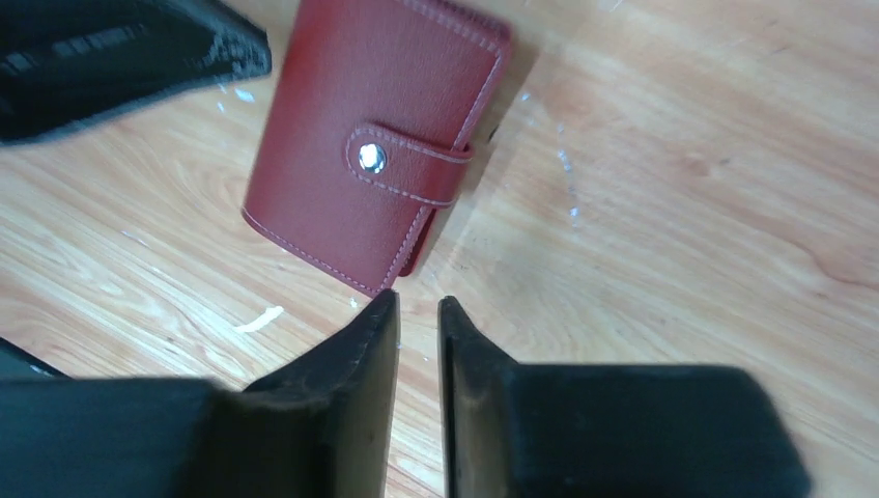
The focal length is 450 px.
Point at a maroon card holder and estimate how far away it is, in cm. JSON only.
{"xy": [395, 62], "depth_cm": 14.2}
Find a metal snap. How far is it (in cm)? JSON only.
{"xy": [373, 160], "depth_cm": 15.1}
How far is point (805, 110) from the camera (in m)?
0.139
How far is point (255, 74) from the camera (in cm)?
15.3
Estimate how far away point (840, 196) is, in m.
0.144
